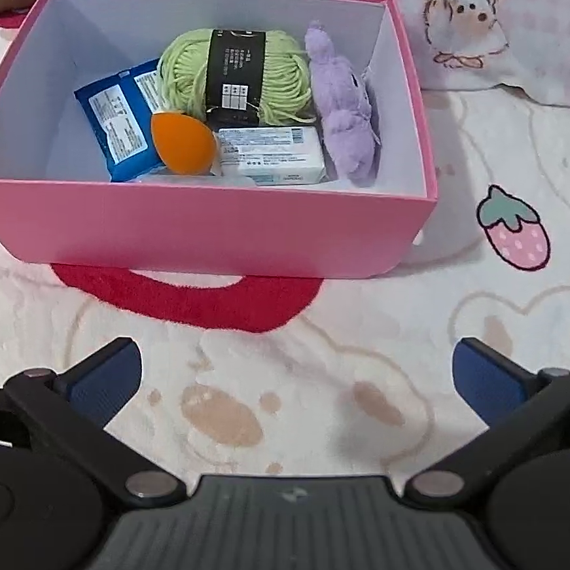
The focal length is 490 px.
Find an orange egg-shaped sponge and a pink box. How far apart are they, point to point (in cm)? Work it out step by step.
Orange egg-shaped sponge: pixel (186, 144), depth ≈ 33.1 cm
Pink box: pixel (15, 189), depth ≈ 24.8 cm
Offset in the image plane ≈ 9.2 cm
Depth offset = 33.1 - 24.8 = 8.3 cm
Straight-line distance = √(offset in the image plane² + depth offset²) = √(9.2² + 8.3²) = 12.4 cm
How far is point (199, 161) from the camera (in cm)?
33.7
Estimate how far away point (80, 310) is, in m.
0.309
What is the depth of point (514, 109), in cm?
44.5
